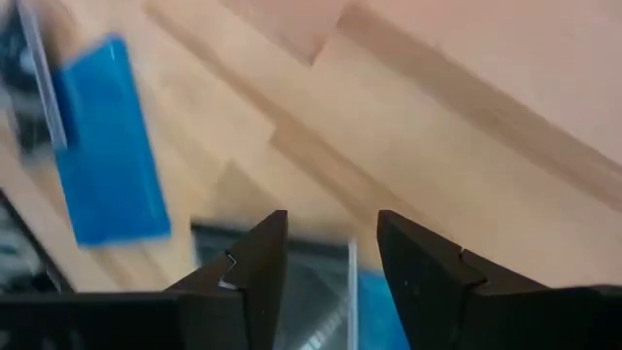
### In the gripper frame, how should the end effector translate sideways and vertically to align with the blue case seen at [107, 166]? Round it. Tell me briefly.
Move 0.19 m to the left and 0.04 m down.

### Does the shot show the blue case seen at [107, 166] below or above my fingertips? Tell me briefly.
In the shot, the blue case seen at [107, 166] is above the fingertips.

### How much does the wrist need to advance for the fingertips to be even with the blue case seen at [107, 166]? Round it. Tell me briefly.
0.17 m in the pointing direction.

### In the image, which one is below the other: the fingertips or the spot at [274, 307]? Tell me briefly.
The spot at [274, 307] appears below the fingertips in the image.

